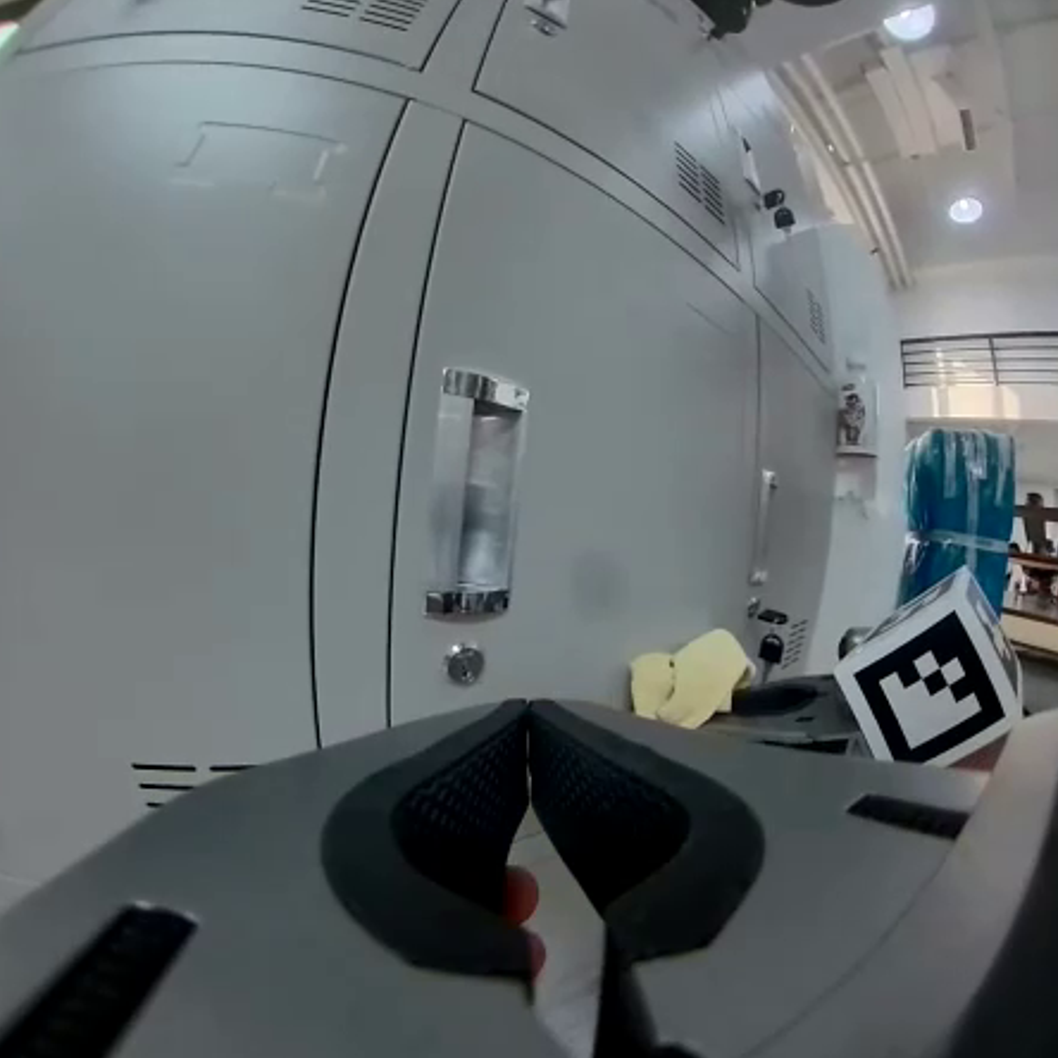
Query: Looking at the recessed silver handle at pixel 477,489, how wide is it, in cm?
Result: about 3.8 cm
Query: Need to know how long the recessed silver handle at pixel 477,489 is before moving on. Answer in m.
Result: about 0.106 m
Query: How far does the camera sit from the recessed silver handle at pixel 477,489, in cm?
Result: about 15.1 cm
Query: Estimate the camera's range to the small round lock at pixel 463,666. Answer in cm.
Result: about 15.6 cm
